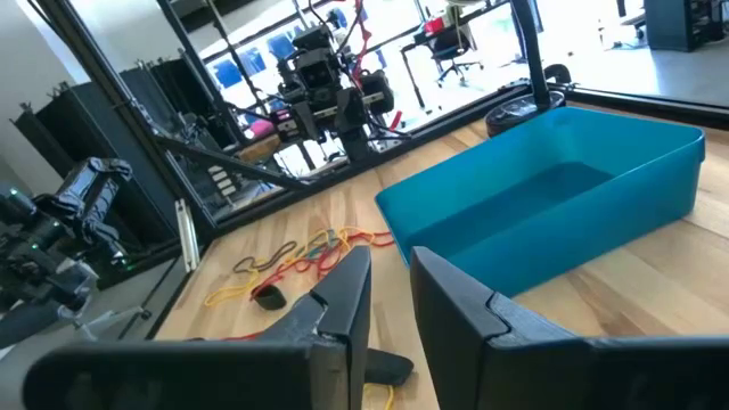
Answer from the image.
Moving straight along its axis, the tool tip reaches the level of the teal-blue bin at (583, 178) after 29.8cm.
The left/right gap between the gripper fingers and the teal-blue bin at (583, 178) measures 23.5cm to the right.
